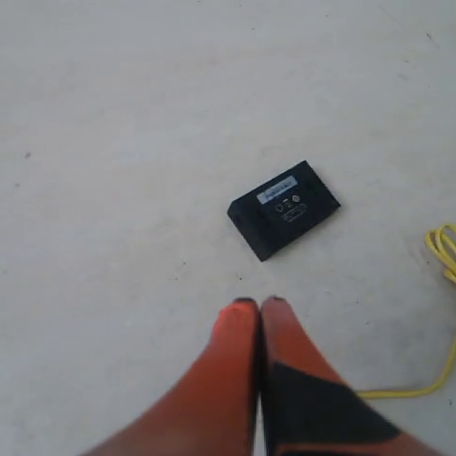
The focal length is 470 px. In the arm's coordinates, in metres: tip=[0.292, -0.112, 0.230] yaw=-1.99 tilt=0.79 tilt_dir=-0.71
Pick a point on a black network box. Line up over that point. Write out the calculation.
Black network box: at (274, 214)
Going straight down, the gripper lands at: (161, 377)
Gap right in the picture ≈ 0.079 m
Gap up in the picture ≈ 0.126 m
Picture right, in the arm's axes = (cos(yaw), sin(yaw)) = (cos(-1.99), sin(-1.99)) = (-0.407, -0.913)
Picture up, in the arm's axes = (-sin(yaw), cos(yaw)) = (0.913, -0.407)
Move = gap right * picture right + gap up * picture up = 0.079 * (-0.407, -0.913) + 0.126 * (0.913, -0.407) = (0.083, -0.123) m
New position = tip + move = (0.292, -0.112) + (0.083, -0.123) = (0.375, -0.235) m
Length of the move = sqrt(0.083^2 + (-0.123)^2) = 0.148 m
Lined up to begin with (within 0.02 m)? 0.148 >= 0.02, so no
